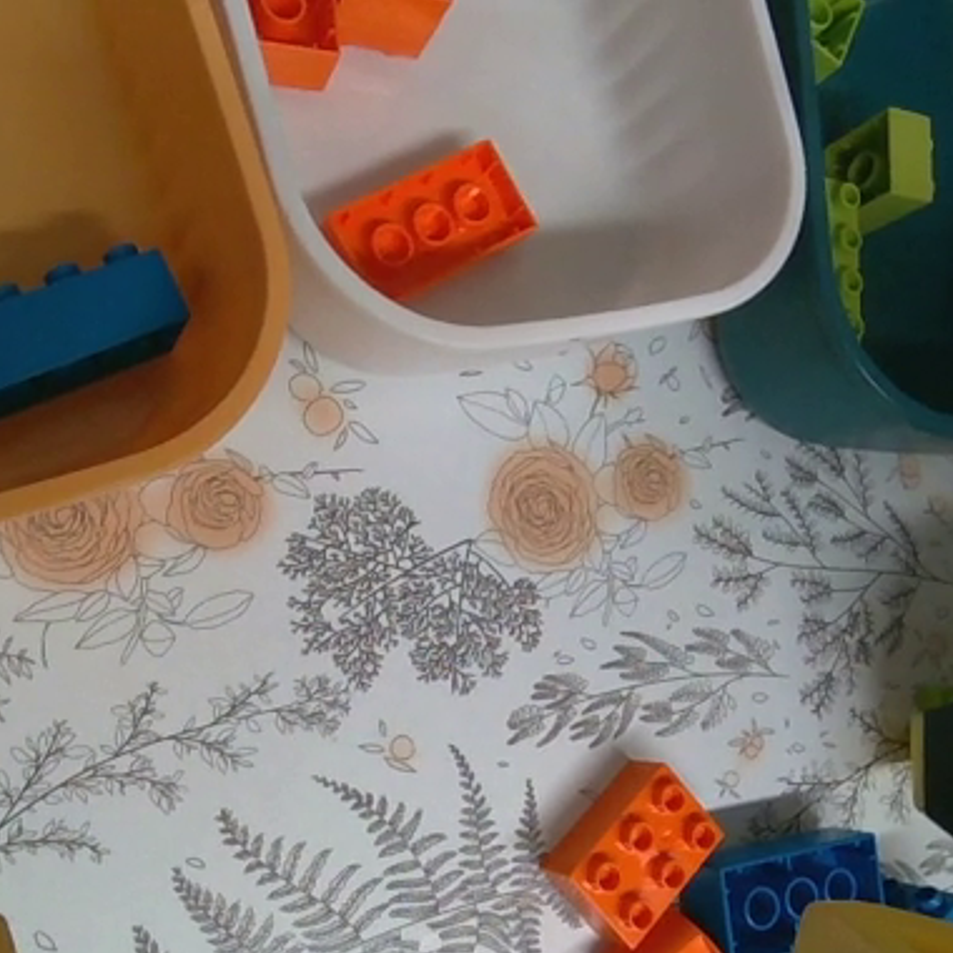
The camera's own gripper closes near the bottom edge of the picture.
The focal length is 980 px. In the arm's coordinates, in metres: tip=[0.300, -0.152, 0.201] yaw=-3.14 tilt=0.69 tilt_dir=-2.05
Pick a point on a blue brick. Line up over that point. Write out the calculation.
Blue brick: pixel (18, 352)
Where the gripper would land: (158, 818)
Offset right in the picture ≈ -0.040 m
Offset up in the picture ≈ 0.113 m
Picture right, in the arm's axes = (cos(yaw), sin(yaw)) = (cos(-3.14), sin(-3.14)) = (-1.000, -0.002)
Picture up, in the arm's axes = (-sin(yaw), cos(yaw)) = (0.002, -1.000)
Move = offset right × picture right + offset up × picture up = -0.040 × (-1.000, -0.002) + 0.113 × (0.002, -1.000) = (0.040, -0.113) m
Target = tip + move = (0.300, -0.152) + (0.040, -0.113) = (0.340, -0.265) m
Distance to move = √(0.040² + (-0.113)²) = 0.120 m
Lined up already (within 0.02 m)? 0.120 ≥ 0.02, so no
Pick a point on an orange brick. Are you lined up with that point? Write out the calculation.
Orange brick: pixel (643, 841)
Where the gripper would land: (158, 818)
Offset right in the picture ≈ 0.142 m
Offset up in the picture ≈ -0.010 m
Picture right, in the arm's axes = (cos(yaw), sin(yaw)) = (cos(-3.14), sin(-3.14)) = (-1.000, -0.002)
Picture up, in the arm's axes = (-sin(yaw), cos(yaw)) = (0.002, -1.000)
Move = offset right × picture right + offset up × picture up = 0.142 × (-1.000, -0.002) + (-0.010) × (0.002, -1.000) = (-0.142, 0.010) m
Target = tip + move = (0.300, -0.152) + (-0.142, 0.010) = (0.158, -0.142) m
Distance to move = √((-0.142)² + 0.010²) = 0.142 m
Lined up (within 0.02 m)? 0.142 ≥ 0.02, so no
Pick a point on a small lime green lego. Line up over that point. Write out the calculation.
Small lime green lego: pixel (889, 154)
Where the gripper would land: (158, 818)
Offset right in the picture ≈ 0.241 m
Offset up in the picture ≈ 0.223 m
Picture right, in the arm's axes = (cos(yaw), sin(yaw)) = (cos(-3.14), sin(-3.14)) = (-1.000, -0.002)
Picture up, in the arm's axes = (-sin(yaw), cos(yaw)) = (0.002, -1.000)
Move = offset right × picture right + offset up × picture up = 0.241 × (-1.000, -0.002) + 0.223 × (0.002, -1.000) = (-0.241, -0.223) m
Target = tip + move = (0.300, -0.152) + (-0.241, -0.223) = (0.059, -0.375) m
Distance to move = √((-0.241)² + (-0.223)²) = 0.328 m
Lined up already (within 0.02 m)? 0.328 ≥ 0.02, so no
